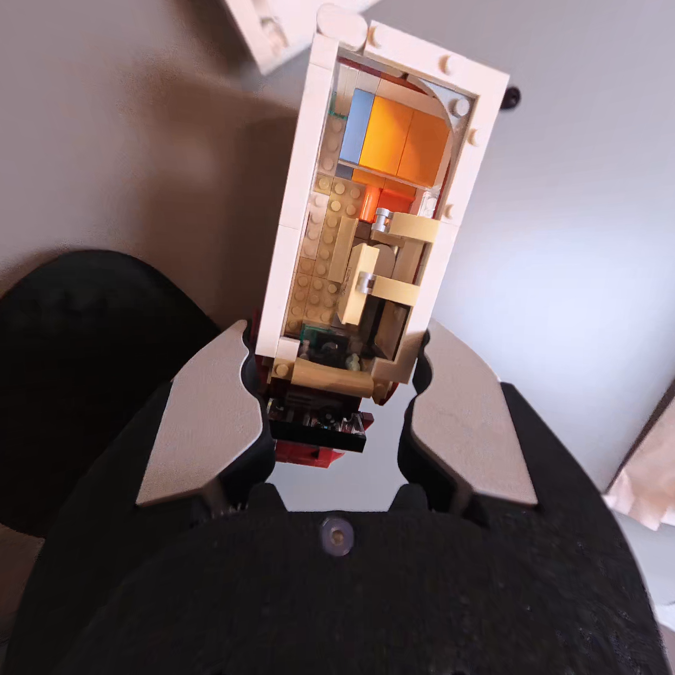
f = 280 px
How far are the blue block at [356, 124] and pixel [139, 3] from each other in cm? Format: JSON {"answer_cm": 12.8}
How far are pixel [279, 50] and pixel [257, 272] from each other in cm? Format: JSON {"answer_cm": 10.1}
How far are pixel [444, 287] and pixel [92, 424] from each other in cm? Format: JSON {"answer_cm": 22.4}
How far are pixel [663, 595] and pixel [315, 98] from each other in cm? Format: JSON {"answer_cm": 49.2}
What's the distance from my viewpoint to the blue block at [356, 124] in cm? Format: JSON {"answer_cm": 10.5}
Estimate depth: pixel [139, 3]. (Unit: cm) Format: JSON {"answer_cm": 13.2}
